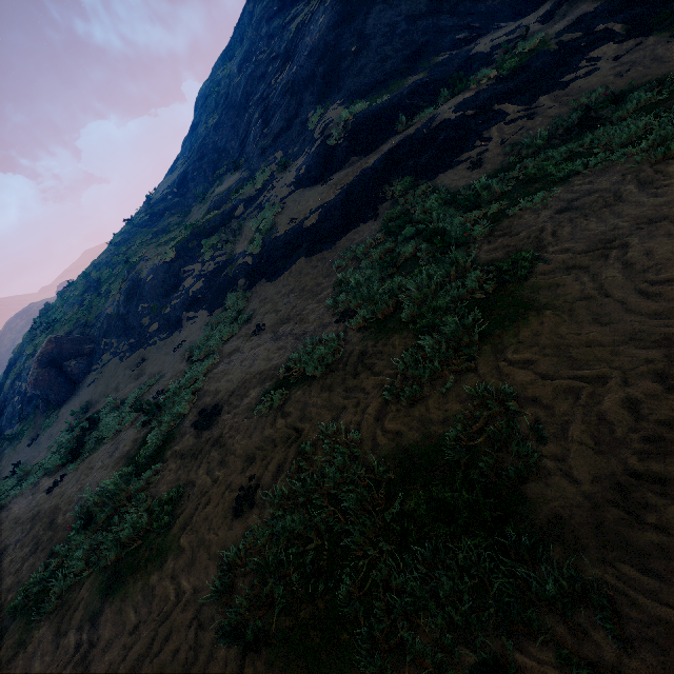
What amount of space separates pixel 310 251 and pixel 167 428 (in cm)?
688

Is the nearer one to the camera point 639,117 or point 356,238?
point 639,117

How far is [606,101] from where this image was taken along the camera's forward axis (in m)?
7.30

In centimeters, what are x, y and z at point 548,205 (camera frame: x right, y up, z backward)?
(335, 208, -535)

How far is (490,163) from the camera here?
27.4ft

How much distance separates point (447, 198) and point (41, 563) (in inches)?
415

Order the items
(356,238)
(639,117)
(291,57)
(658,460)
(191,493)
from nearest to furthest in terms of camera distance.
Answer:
(658,460)
(191,493)
(639,117)
(356,238)
(291,57)

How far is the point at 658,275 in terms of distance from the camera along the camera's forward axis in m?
3.02

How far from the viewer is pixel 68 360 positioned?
1788 cm

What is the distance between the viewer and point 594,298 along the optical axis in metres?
3.27

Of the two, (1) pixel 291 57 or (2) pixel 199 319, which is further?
(1) pixel 291 57

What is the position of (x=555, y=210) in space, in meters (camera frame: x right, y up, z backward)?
(3.31, 1.92, -5.10)

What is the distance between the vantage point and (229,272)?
1394cm

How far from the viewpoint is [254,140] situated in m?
20.3

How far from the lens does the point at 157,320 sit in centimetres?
1590

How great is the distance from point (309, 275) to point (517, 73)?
26.5 ft

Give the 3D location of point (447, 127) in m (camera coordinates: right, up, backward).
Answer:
(3.18, 6.04, -9.73)

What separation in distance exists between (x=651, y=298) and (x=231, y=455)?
16.6 feet

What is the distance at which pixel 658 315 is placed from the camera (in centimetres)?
275

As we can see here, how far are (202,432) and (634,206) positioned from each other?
7.11m

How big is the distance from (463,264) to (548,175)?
309 centimetres

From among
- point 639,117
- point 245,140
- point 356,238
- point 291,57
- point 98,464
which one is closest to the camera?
point 639,117

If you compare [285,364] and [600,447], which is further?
[285,364]
